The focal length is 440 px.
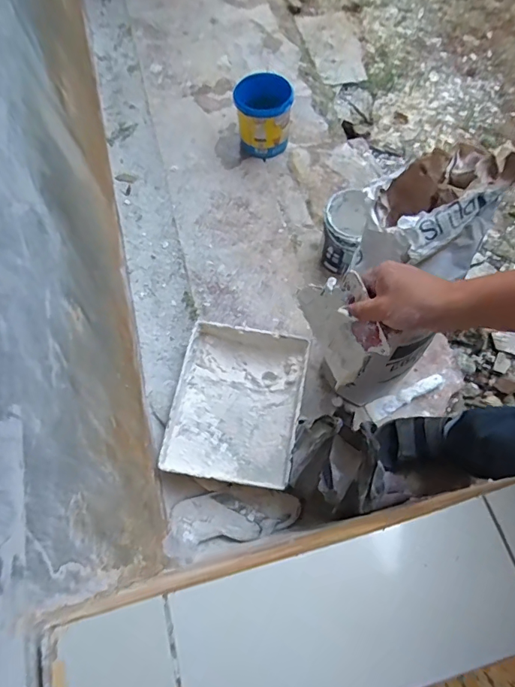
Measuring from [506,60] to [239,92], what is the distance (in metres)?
1.208

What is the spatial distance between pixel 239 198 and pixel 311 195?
213 mm

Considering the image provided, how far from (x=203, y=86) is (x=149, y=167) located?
38.9 centimetres

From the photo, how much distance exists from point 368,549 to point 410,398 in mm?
709

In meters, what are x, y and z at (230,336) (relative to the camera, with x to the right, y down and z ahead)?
(-0.066, -0.016, 1.091)

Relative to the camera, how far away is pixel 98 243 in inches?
37.21

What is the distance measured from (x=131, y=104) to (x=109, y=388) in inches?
44.51

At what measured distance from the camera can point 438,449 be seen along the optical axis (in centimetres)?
92.6

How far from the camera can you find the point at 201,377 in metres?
1.035

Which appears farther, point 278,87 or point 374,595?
point 278,87

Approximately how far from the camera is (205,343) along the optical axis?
3.497 feet

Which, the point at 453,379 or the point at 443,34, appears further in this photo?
the point at 443,34

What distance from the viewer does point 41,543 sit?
0.415 metres

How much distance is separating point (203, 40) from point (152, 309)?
111.2 cm

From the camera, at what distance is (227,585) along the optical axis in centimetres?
37.3

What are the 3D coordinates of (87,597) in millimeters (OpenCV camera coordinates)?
(-187, 280, 475)

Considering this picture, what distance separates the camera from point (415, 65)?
5.789 feet

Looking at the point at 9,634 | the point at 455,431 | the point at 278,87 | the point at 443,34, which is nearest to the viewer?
the point at 9,634

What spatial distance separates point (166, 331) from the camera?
1.137 metres

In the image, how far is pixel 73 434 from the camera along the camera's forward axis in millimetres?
563

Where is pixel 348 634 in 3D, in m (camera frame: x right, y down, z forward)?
(0.077, 0.245, 0.361)

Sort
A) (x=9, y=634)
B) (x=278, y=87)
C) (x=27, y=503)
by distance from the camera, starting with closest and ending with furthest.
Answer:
(x=9, y=634) < (x=27, y=503) < (x=278, y=87)
